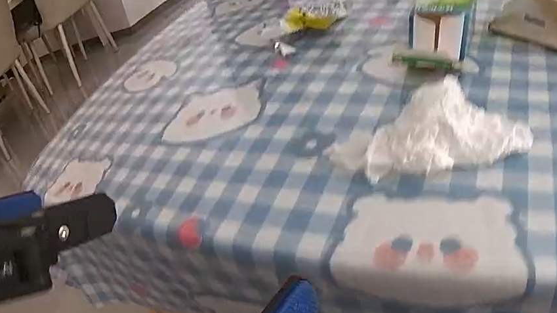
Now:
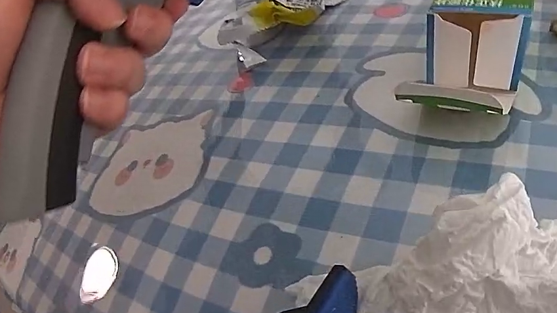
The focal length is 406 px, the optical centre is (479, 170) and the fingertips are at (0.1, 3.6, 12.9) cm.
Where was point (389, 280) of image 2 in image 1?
[387, 131]
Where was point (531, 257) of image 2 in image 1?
[464, 114]
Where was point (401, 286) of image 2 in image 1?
[394, 129]
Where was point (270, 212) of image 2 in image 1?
[314, 124]
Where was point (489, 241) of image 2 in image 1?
[440, 100]
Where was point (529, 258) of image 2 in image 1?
[462, 114]
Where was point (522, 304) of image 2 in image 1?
[459, 139]
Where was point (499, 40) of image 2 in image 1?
[451, 27]
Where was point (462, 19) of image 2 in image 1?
[430, 16]
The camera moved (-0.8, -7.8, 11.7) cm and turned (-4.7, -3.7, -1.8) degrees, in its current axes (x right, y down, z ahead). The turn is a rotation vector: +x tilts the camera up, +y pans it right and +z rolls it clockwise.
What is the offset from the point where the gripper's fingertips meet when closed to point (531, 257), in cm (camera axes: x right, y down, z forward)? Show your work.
Match in image 1: (464, 114)
Lens distortion: small
With the camera's turn undone = (464, 114) rotated by (4.7, 3.7, 1.8) degrees = (493, 80)
Shift in y = 80 - 257 = -177 px
Pixels from centre = 80 - 170 = -90 px
Depth = (focal length · move down - pixels from centre · move ahead) / shift = (406 · (-7.8) - (-90) · 11.7) / (-177) = (-3166.8 - (-1053)) / (-177) = -2113.8 / (-177) = 11.9 cm
Right of the camera = (x - centre x) · depth / focal length = (531 - 479) · 11.9 / 406 = 1.5 cm
Down from the camera = (y - centre y) · depth / focal length = (257 - 170) · 11.9 / 406 = 2.5 cm
Offset = (right, down, depth) - fingertips = (1.5, 2.5, 11.9) - (0.1, 3.6, 12.9) = (1.4, -1.1, -1.0) cm
Between the fingers? maybe
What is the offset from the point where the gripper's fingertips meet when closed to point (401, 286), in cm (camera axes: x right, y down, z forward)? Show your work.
Match in image 1: (394, 129)
Lens distortion: small
With the camera's turn undone = (394, 129) rotated by (4.7, 3.7, 1.8) degrees = (422, 93)
Shift in y = 93 - 286 = -193 px
Pixels from centre = 93 - 170 = -77 px
Depth = (focal length · move down - pixels from centre · move ahead) / shift = (406 · (-7.8) - (-77) · 11.7) / (-193) = (-3166.8 - (-900.9)) / (-193) = -2265.9 / (-193) = 11.7 cm
Right of the camera ≈ -2.4 cm
Down from the camera ≈ 3.5 cm
Offset = (right, down, depth) - fingertips = (-2.4, 3.5, 11.7) - (0.1, 3.6, 12.9) = (-2.5, -0.1, -1.2) cm
Between the fingers? maybe
